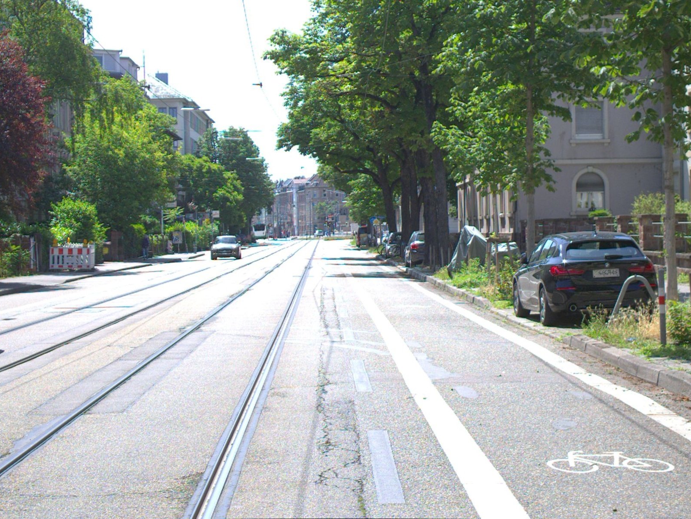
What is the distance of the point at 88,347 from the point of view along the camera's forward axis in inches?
726

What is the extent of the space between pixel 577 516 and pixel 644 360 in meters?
8.12

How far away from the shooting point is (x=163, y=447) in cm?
985

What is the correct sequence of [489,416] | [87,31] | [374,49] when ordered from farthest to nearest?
[87,31] → [374,49] → [489,416]

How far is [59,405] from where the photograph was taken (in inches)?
493

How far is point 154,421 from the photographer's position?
11.4 meters

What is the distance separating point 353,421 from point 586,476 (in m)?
2.86

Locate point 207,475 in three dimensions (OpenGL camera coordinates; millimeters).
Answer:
(-833, -1285, -8893)

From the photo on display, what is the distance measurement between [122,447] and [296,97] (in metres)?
63.8

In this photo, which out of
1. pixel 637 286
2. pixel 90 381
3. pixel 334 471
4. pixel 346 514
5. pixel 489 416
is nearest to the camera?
pixel 346 514

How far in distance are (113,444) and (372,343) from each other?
8.77 metres

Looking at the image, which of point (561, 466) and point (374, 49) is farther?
point (374, 49)

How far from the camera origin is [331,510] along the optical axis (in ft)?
25.1

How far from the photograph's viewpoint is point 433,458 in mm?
9371

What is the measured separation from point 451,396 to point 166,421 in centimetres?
278

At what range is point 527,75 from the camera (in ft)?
98.1

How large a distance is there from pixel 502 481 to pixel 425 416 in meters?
2.94

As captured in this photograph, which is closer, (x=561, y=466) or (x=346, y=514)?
(x=346, y=514)

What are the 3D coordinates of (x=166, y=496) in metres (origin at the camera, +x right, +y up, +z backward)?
(-1.00, -1.31, -8.24)

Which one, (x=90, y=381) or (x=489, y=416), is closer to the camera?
(x=489, y=416)

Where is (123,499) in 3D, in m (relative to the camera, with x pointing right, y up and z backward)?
(-1.22, -1.30, -8.11)

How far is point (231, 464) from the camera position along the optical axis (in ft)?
30.7

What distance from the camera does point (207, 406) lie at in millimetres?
12203
